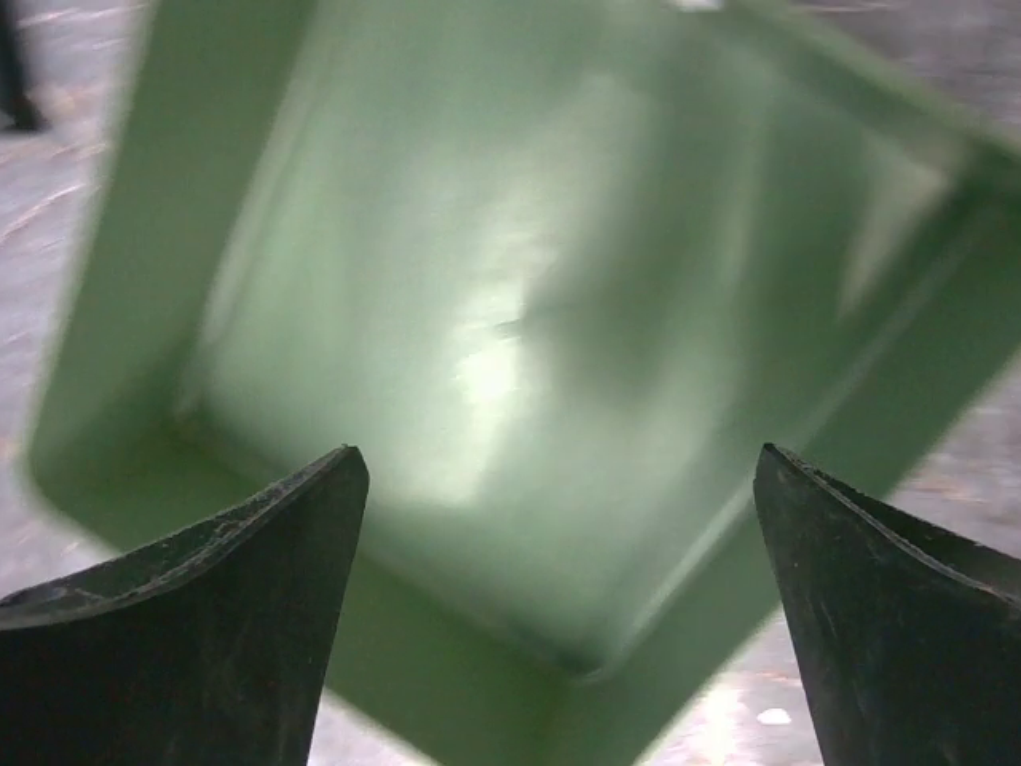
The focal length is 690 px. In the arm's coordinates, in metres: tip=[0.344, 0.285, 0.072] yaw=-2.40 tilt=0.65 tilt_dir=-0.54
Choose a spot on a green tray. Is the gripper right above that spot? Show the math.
Green tray: at (559, 246)
Where the gripper would land: (602, 391)
Gap right in the image ≈ -0.012 m
Gap up in the image ≈ 0.043 m
Image right, in the arm's axes = (cos(yaw), sin(yaw)) = (cos(-2.40), sin(-2.40)) = (-0.737, -0.675)
Image up, in the arm's axes = (-sin(yaw), cos(yaw)) = (0.675, -0.737)
Move = gap right * image right + gap up * image up = -0.012 * (-0.737, -0.675) + 0.043 * (0.675, -0.737) = (0.038, -0.024) m
New position = tip + move = (0.344, 0.285) + (0.038, -0.024) = (0.382, 0.261) m
Distance to move = sqrt(0.038^2 + (-0.024)^2) = 0.045 m
Lined up (within 0.02 m)? 0.045 >= 0.02, so no
